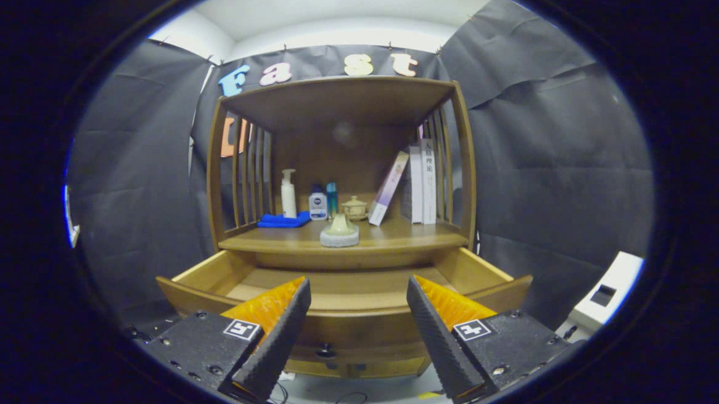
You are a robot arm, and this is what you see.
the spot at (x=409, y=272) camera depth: 45 centimetres
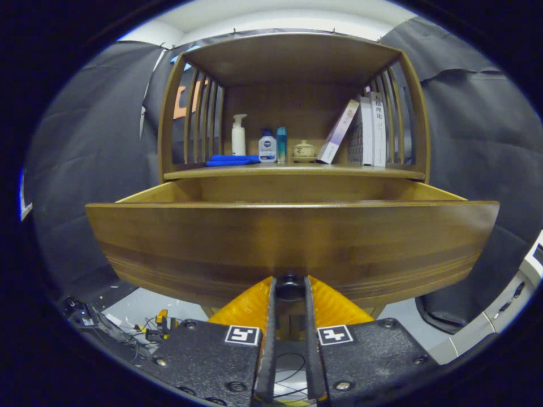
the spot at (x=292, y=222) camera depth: 13 centimetres
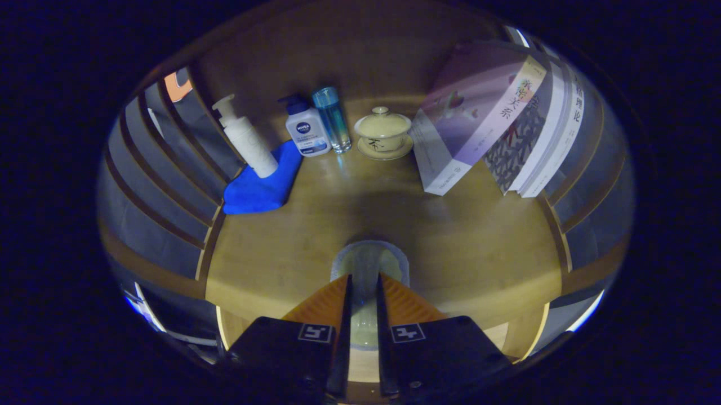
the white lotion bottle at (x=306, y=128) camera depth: 25 centimetres
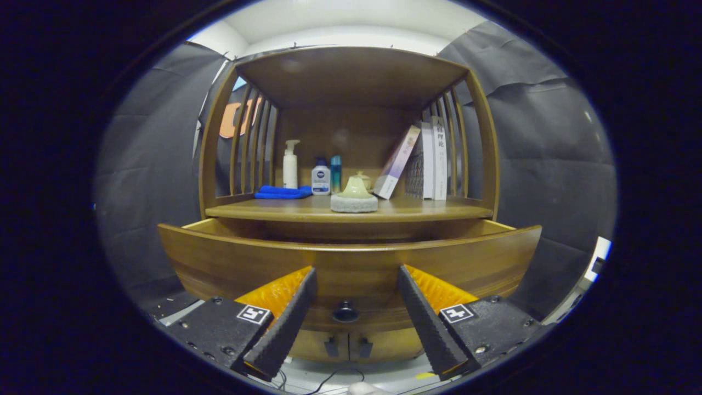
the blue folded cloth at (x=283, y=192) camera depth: 45 centimetres
